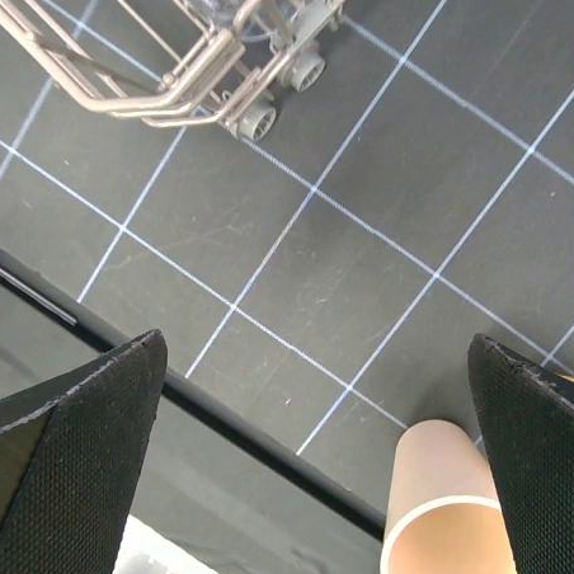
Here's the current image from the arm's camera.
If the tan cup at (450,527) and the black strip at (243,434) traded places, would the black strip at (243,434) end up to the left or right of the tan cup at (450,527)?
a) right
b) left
a)
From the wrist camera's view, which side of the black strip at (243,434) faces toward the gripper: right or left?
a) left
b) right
b)
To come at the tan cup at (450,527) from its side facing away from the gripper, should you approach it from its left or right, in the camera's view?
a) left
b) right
b)
